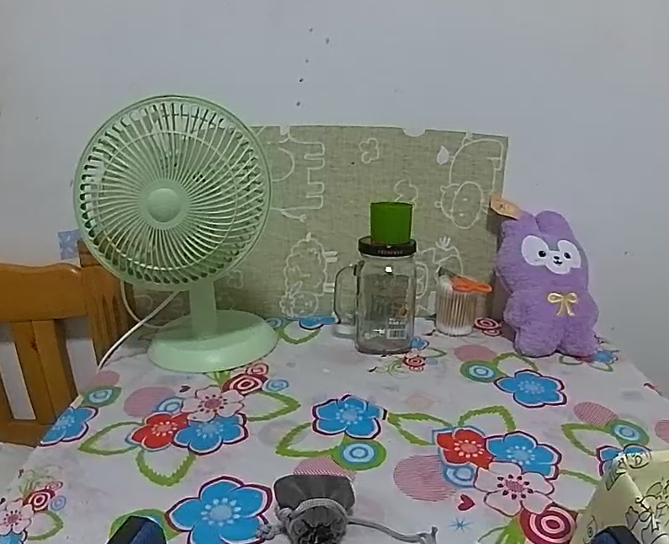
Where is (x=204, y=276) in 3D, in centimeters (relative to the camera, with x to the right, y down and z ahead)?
(-14.5, 0.2, 56.7)

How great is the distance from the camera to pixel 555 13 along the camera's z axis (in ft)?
2.18

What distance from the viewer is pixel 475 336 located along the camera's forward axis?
2.301 ft

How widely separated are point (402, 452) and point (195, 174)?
0.34 meters

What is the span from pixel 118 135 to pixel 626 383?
2.128ft

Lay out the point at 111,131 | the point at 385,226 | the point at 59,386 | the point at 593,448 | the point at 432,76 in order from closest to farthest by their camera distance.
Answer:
the point at 593,448 → the point at 111,131 → the point at 385,226 → the point at 432,76 → the point at 59,386

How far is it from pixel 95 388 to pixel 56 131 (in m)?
0.41

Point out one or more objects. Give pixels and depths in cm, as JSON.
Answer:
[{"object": "cotton-swab tub", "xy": [459, 308], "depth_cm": 69.9}, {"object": "green desk fan", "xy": [176, 226], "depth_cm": 51.5}, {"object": "green lid", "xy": [390, 223], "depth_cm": 62.1}, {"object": "purple plush rabbit", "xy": [545, 284], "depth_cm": 64.7}, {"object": "grey drawstring pouch", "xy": [313, 512], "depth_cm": 31.7}]

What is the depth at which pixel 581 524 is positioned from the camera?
0.934 feet

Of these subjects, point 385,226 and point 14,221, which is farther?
point 14,221

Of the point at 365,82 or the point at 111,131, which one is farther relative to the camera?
the point at 365,82

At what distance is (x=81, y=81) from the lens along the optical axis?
26.84 inches

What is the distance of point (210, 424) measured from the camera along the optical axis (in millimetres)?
492

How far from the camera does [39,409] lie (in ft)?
2.58

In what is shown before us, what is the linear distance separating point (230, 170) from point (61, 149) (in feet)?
1.24

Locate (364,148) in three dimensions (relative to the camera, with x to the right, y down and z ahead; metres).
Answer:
(0.041, -0.177, 0.726)

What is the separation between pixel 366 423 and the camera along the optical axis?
0.49 metres

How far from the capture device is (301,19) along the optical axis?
2.212 ft
